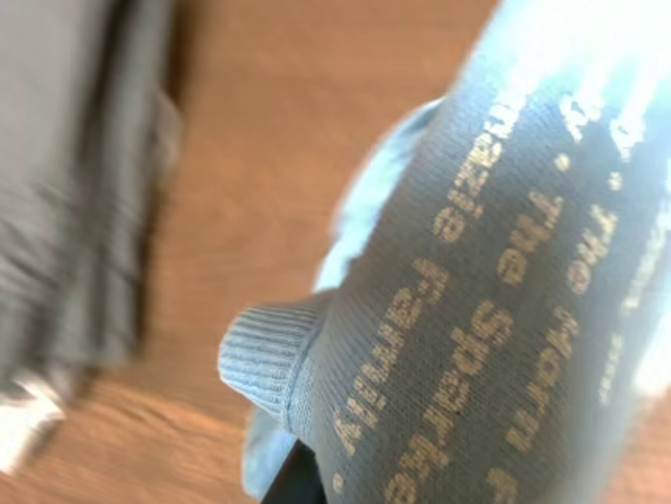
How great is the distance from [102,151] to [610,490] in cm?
31.0

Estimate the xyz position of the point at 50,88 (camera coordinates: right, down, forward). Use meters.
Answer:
(-0.135, -0.078, 0.253)

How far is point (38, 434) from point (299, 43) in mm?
287

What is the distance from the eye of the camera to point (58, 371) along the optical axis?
0.292 meters

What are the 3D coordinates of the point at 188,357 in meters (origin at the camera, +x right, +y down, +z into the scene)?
(-0.088, 0.064, 0.311)

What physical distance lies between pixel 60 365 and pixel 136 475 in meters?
0.082

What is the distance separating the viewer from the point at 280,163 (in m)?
0.309

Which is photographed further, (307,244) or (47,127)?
(307,244)

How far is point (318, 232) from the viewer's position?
297mm

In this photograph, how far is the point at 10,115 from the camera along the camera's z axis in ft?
0.851

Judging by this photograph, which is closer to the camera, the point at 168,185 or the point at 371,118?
the point at 371,118

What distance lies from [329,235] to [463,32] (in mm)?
138

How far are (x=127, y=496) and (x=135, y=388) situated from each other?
0.064m

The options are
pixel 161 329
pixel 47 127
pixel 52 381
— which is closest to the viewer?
pixel 47 127

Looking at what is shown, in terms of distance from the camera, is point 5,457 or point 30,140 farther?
point 5,457

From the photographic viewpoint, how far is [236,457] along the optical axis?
0.966ft

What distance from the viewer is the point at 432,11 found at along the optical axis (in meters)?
0.292

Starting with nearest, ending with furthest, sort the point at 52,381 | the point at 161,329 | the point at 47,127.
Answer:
the point at 47,127
the point at 52,381
the point at 161,329

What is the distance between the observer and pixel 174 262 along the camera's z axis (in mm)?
322

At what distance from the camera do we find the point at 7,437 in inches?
12.16

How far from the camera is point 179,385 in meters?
0.311

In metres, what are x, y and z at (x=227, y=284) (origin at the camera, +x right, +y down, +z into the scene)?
(-0.064, 0.019, 0.310)

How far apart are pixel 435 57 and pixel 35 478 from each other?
0.359m
